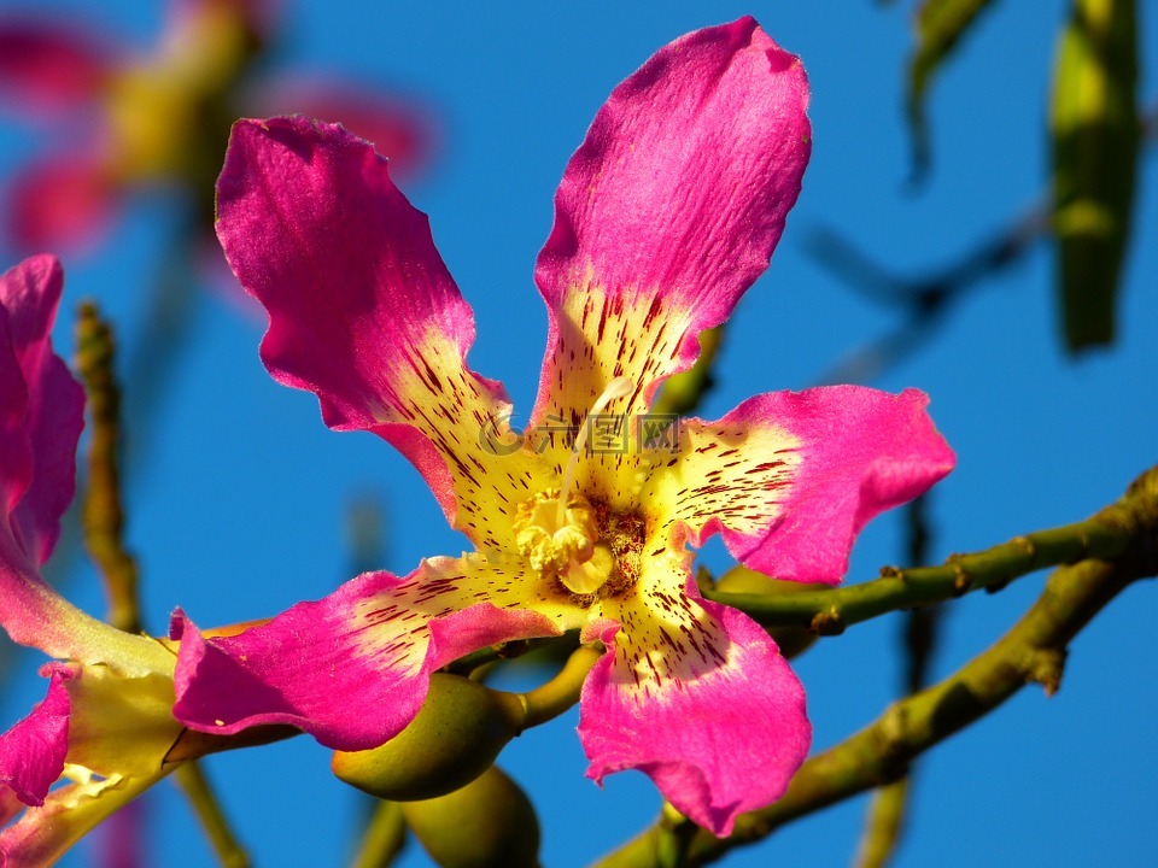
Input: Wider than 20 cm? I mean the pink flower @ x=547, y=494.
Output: no
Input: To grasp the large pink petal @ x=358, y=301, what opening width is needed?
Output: approx. 3.1 cm
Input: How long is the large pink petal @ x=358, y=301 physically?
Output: approx. 7.6 cm
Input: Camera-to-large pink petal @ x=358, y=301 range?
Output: approx. 37.3 cm
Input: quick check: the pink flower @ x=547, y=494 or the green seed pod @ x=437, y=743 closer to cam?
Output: the green seed pod
